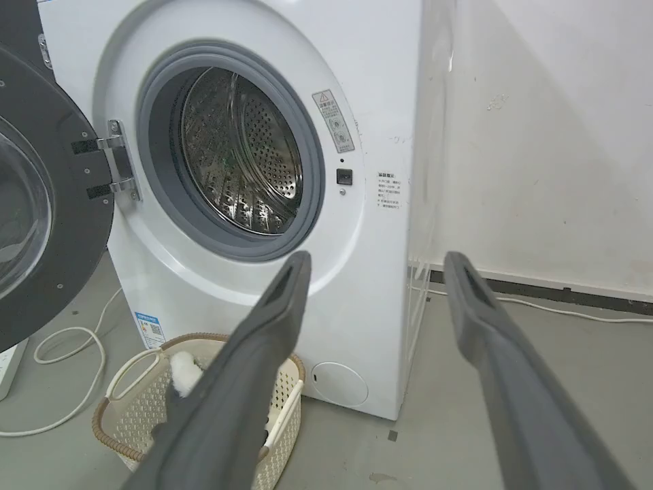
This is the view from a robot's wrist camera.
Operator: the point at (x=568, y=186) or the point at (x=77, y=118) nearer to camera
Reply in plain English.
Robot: Checking the point at (x=568, y=186) against the point at (x=77, y=118), the one with less depth is the point at (x=77, y=118).
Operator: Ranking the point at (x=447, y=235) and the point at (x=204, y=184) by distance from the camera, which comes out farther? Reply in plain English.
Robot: Of the two, the point at (x=447, y=235) and the point at (x=204, y=184), the farther is the point at (x=447, y=235).
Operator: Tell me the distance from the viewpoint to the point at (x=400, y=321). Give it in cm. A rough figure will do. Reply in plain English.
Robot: From the lens, the point at (x=400, y=321) is about 50 cm away.
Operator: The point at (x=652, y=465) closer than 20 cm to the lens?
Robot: No
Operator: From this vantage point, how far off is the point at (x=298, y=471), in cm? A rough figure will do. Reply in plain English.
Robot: The point at (x=298, y=471) lies at roughly 58 cm from the camera.
